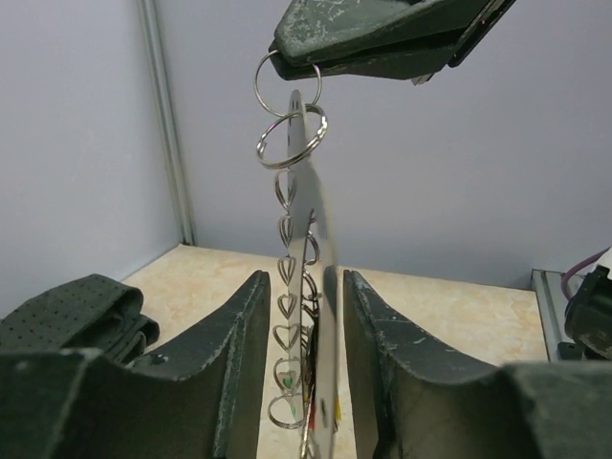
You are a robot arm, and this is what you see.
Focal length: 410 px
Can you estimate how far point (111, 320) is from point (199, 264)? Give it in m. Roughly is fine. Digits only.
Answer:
0.26
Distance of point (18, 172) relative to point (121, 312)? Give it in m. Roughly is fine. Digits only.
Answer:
0.26
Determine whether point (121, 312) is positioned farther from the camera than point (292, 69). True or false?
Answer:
True
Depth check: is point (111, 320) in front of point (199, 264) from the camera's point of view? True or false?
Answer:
True
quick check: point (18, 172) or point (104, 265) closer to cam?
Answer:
point (18, 172)
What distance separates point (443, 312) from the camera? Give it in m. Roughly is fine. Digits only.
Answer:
0.63
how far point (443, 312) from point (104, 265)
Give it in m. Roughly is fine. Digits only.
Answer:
0.60
